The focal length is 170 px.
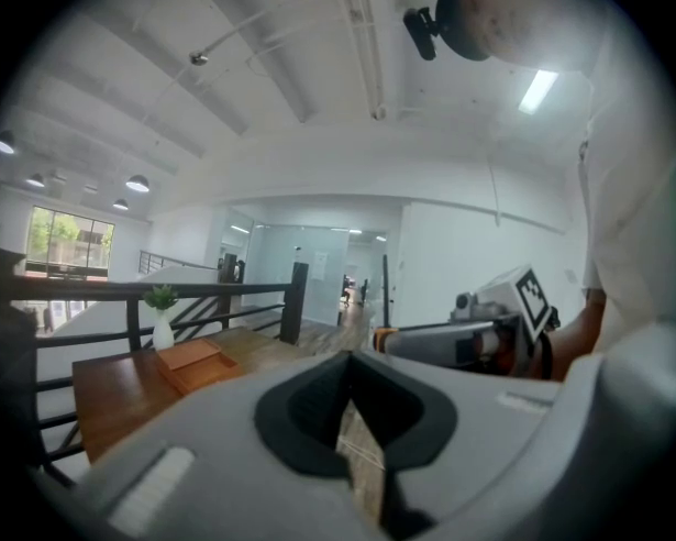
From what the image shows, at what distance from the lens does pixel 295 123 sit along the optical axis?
7.520ft

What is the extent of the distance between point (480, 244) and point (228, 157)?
15.221ft

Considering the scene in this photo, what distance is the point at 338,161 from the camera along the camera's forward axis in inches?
80.03

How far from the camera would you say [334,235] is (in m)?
4.180

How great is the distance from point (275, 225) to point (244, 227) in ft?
2.847

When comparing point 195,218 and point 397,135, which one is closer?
point 397,135

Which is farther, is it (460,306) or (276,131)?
(276,131)

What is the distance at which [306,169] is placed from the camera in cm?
216.1

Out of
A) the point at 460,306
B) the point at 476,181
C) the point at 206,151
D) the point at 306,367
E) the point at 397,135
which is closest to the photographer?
the point at 306,367

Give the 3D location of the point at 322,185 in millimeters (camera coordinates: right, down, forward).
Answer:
(-208, -1130, 2058)

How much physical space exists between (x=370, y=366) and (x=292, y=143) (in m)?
3.167

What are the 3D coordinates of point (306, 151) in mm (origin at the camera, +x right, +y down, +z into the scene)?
(-496, -1820, 2203)

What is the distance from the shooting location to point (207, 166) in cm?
296.9

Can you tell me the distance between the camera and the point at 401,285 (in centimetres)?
175.6

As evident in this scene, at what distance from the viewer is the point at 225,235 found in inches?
148.21

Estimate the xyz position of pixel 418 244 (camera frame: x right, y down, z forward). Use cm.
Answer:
(89.2, -29.0, 172.5)

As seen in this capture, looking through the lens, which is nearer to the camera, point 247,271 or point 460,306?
point 460,306

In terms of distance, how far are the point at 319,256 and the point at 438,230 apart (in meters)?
3.031

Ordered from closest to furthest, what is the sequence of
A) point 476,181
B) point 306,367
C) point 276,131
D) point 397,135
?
1. point 306,367
2. point 476,181
3. point 397,135
4. point 276,131

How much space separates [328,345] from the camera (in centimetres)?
278.0

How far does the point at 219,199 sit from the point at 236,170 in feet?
2.084

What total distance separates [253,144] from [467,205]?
3.699 metres

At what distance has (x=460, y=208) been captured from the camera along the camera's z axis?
1.607m
